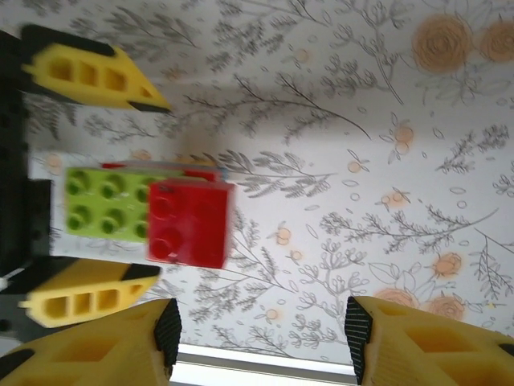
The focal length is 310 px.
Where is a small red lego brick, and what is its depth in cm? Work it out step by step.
Position in the image: (189, 219)
Edges: (148, 219), (231, 226)
Size in the image = sqrt((231 - 148)^2 + (226 - 219)^2) = 83 px
True size: about 3.1 cm
Distance = focal length * true size / size in the image = 310 * 3.1 / 83 = 11.6 cm
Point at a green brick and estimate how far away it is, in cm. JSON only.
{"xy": [108, 199], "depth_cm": 14.0}
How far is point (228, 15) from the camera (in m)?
0.224
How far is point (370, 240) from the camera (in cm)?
24.3
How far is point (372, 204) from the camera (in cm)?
23.8
